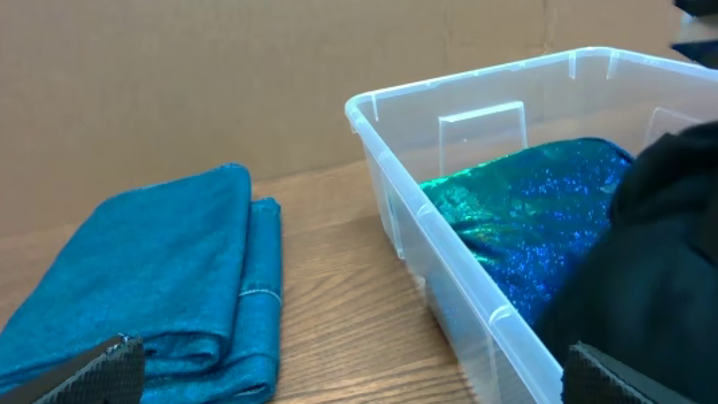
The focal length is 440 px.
Estimate how far from the lens the bin @ [469, 286] is. No need to be exact.
Answer:
Around 182 millimetres
camera distance: the point at [416, 342] less than the point at [87, 118]? Write 1 for yes and 0 for no.
Answer:
1
Range to the point at [603, 57]? No need to be exact.
Answer:
Around 427 millimetres
Depth-wise, how much farther is the point at [283, 79] than the point at [375, 110]? No need to be exact.
Answer:
Around 146 millimetres
Camera-to-point at [581, 87] range? No need to be exact.
Answer:
Around 451 millimetres
